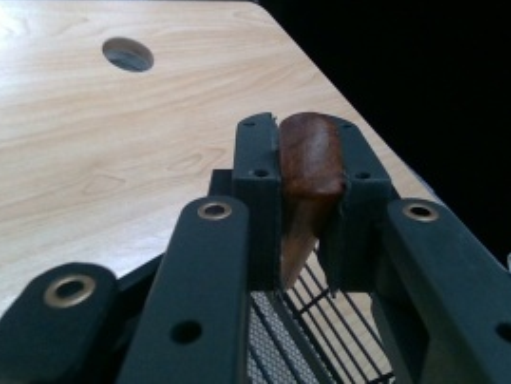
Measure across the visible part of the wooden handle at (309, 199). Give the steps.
Real size ≈ 1.2 cm
Edges: (284, 200), (339, 199)
Size in the image = √((339 − 284)² + (200 − 199)²) = 55 px
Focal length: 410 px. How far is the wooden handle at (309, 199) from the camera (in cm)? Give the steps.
Depth = focal length × real size ÷ size in the image = 410 × 1.2 ÷ 55 = 8.9 cm
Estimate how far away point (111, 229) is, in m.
0.28
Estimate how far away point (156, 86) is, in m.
0.39
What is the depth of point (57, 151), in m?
0.30
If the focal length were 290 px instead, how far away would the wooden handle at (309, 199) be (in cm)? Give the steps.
Depth = focal length × real size ÷ size in the image = 290 × 1.2 ÷ 55 = 6.3 cm
